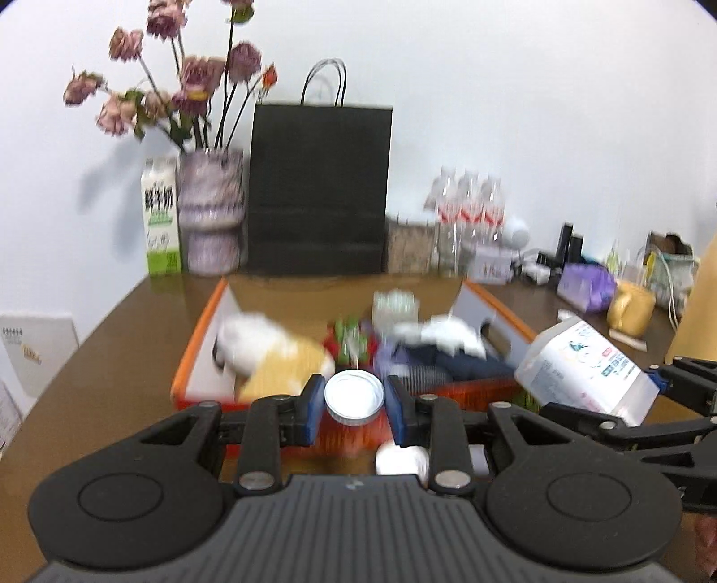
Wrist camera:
Of the two, the milk carton located at (159, 215) and pixel (499, 338), which one is farther back?
A: pixel (499, 338)
B: the milk carton located at (159, 215)
B

what is distance of the brown table located at (112, 350) to the camera
A: 21.7 centimeters
B: 13.4 centimeters
C: 35.1 centimeters
D: 56.9 centimeters
C

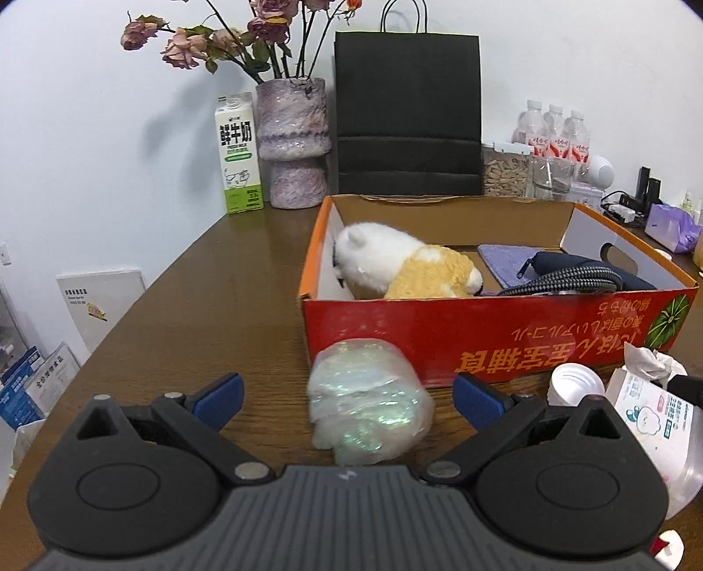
Of the two, the milk carton located at (240, 154) and the crumpled iridescent plastic wrap located at (367, 413), which one is farther back?
A: the milk carton
B: the crumpled iridescent plastic wrap
A

what is distance of the red cardboard box located at (527, 334) to the camera
A: 24.2 centimeters
B: 17.2 centimeters
B

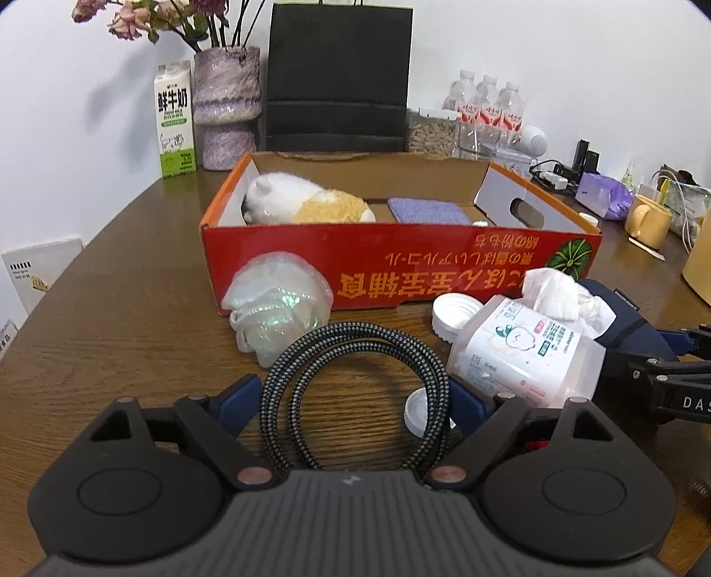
Of the two, the milk carton located at (173, 119) and the white lid located at (453, 315), which one is farther back?
A: the white lid
B: the milk carton
B

what is distance of the plush toy located at (307, 204) to the camera
A: 6.9 centimeters
B: 16.8 centimeters
C: 10.8 centimeters
D: 26.2 centimeters
D

